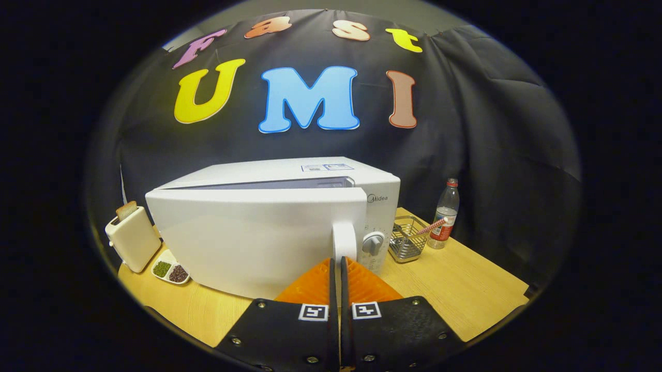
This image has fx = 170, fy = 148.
- Which is the far one, the surface at (383,125) or the surface at (451,248)?
= surface at (383,125)
- How far is the surface at (207,130) away from the surface at (227,208)? [mm] Just the number.
= 530
- Does the camera see the surface at (207,130) from a shorter distance than the surface at (460,163)?
= yes
- Who's closer to the camera, the surface at (350,298) or the surface at (410,273)?
= surface at (350,298)
- is the surface at (227,208) further away than 200 millimetres from cam
= no
